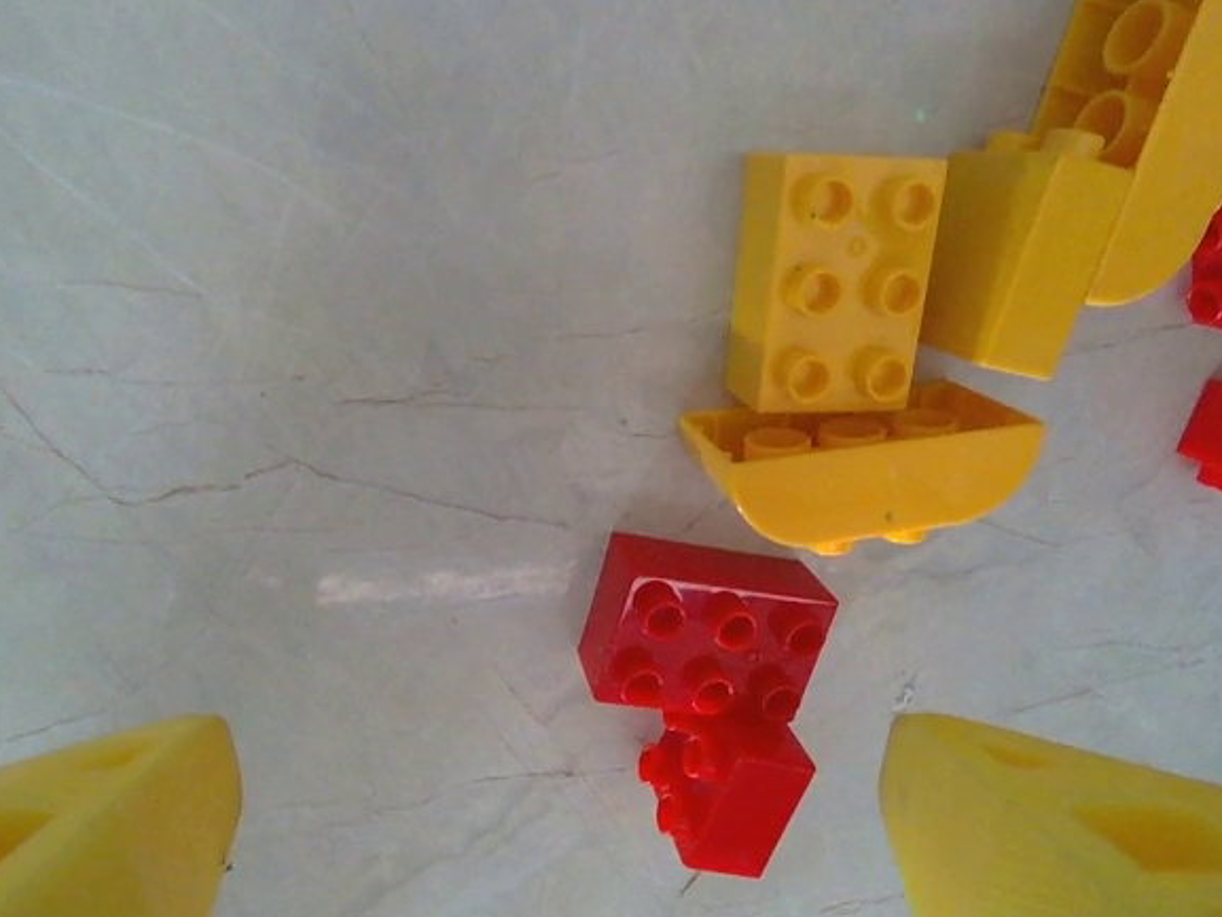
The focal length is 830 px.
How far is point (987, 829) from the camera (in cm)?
7.2
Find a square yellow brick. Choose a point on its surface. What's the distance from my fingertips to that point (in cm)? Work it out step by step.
Where the fingertips would meet: pixel (560, 757), depth ≈ 9.3 cm
Square yellow brick: pixel (841, 229), depth ≈ 15.0 cm
Forward = object depth − fingertip depth = 15.0 − 9.3 = 5.7 cm
Right of the fingertips ≈ 5.1 cm
Down from the fingertips ≈ -7.4 cm
Straight-line distance = √(forward² + right² + down²) = √(5.7² + 5.1² + (-7.4)²) = 10.6 cm
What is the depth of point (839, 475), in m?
0.153
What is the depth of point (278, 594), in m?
0.177
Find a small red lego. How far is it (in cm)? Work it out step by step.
Pixel: (695, 630)
Opposite edges: (588, 613), (818, 650)
Size in pixels = √((818 − 588)² + (650 − 613)²) = 233 px
True size ≈ 5.0 cm
Depth = focal length × true size ÷ size in pixels = 830 × 5.0 ÷ 233 = 17.8 cm
